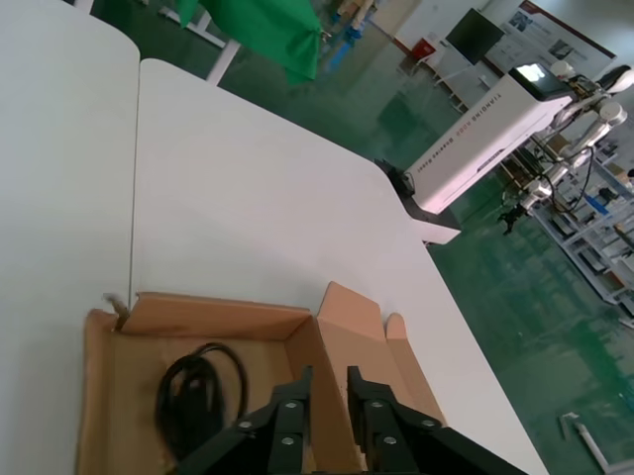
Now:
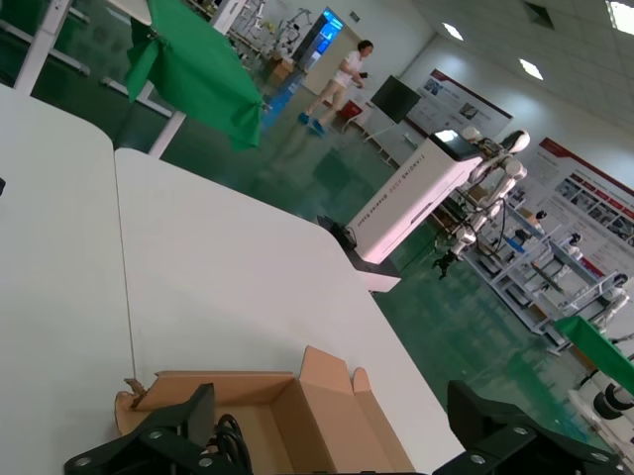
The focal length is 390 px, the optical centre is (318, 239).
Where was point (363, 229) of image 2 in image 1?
[423, 175]
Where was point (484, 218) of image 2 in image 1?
[565, 169]
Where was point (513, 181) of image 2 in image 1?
[607, 127]
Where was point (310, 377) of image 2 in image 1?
[331, 316]
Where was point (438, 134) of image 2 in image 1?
[520, 68]
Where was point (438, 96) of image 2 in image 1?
[525, 32]
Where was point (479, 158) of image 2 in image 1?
[568, 98]
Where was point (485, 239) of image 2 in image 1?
[562, 198]
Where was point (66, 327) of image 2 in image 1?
[58, 235]
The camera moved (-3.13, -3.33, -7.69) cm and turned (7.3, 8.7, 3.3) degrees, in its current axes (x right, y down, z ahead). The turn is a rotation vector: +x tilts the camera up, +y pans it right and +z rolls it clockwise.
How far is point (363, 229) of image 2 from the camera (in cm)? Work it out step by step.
Same point in image 1: (423, 175)
Lens distortion: small
Without the rotation = (423, 175) rotated by (-7.3, -8.7, -3.3) degrees = (358, 222)
Parallax in y = 222 - 229 = -7 px, too small to triangulate
Depth ≈ 230.8 cm
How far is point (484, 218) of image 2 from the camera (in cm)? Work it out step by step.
Same point in image 1: (565, 169)
Lens distortion: small
Without the rotation = (565, 169) rotated by (-7.3, -8.7, -3.3) degrees = (483, 212)
Parallax in y = 212 - 218 = -6 px, too small to triangulate
Depth ≈ 227.2 cm
